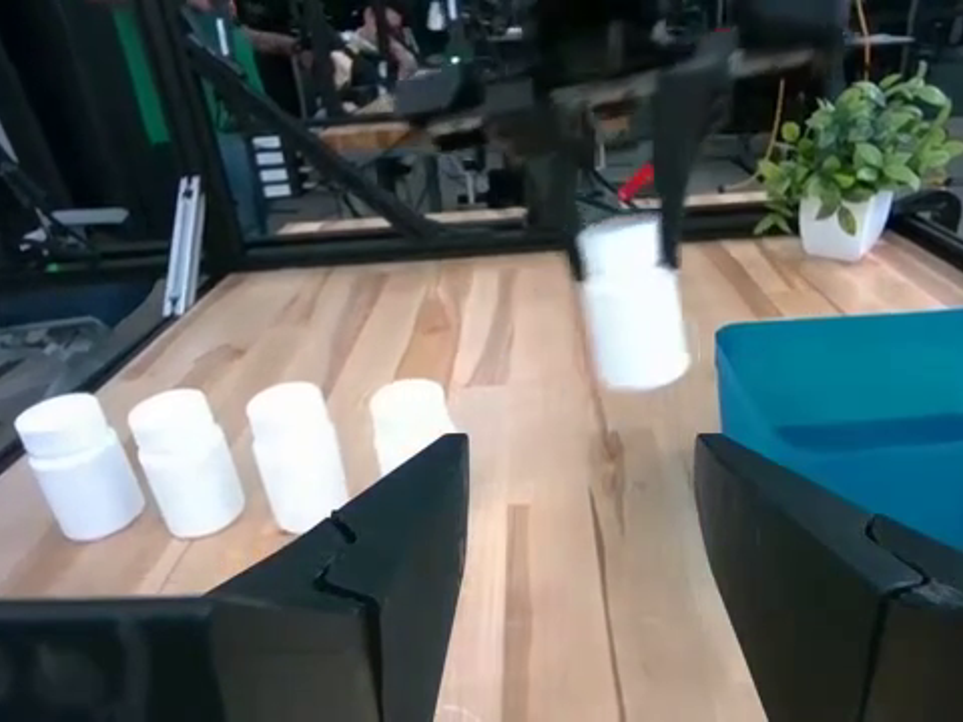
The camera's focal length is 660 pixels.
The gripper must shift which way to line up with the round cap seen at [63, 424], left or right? Left, I think.
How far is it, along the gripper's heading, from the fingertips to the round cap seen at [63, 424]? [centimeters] I'd say 19 cm.
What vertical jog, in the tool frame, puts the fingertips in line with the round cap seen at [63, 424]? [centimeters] It's 9 cm down.
